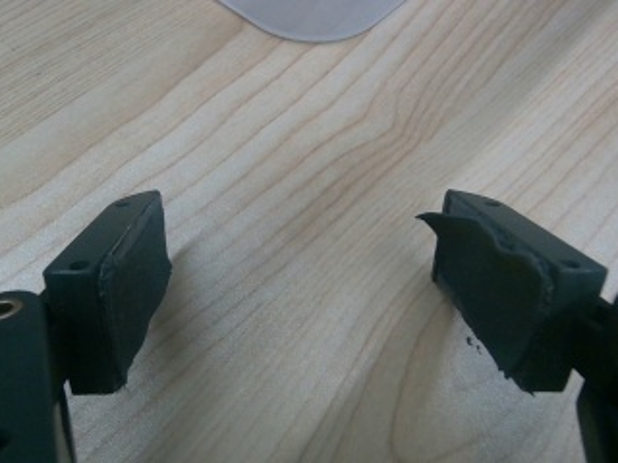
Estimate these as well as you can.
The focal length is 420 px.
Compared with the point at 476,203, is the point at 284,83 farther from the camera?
Yes.

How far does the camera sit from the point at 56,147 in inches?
4.6 inches.

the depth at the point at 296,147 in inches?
4.9 inches.

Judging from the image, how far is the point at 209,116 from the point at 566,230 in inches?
4.2 inches.

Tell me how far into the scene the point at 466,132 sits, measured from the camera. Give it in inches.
5.1 inches.

